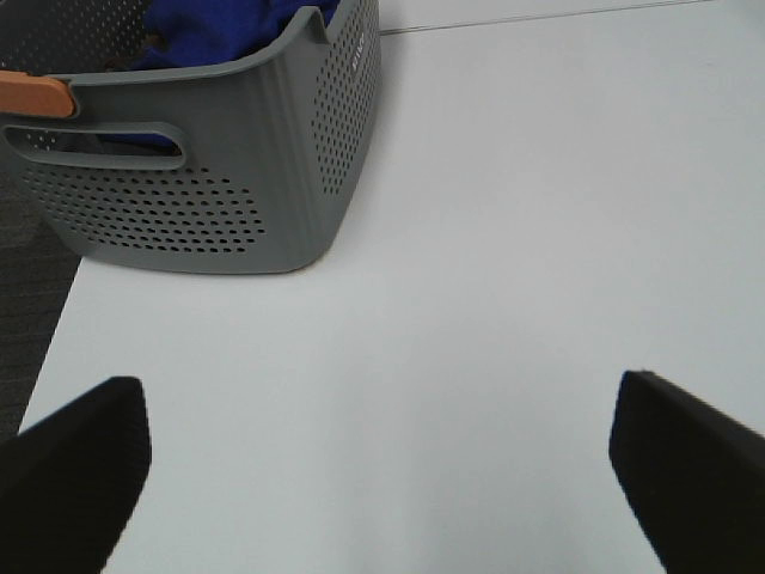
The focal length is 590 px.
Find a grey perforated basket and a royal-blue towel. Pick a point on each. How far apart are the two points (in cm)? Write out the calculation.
Grey perforated basket: pixel (238, 181), depth ≈ 38.2 cm
Royal-blue towel: pixel (220, 26), depth ≈ 51.3 cm
Gap in the image plane ≈ 15.7 cm
Depth gap = 51.3 - 38.2 = 13.1 cm
Distance = √(gap in the image plane² + depth gap²) = √(15.7² + 13.1²) = 20.4 cm
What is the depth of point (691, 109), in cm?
55.8
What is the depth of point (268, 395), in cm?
40.1
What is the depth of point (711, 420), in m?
0.096
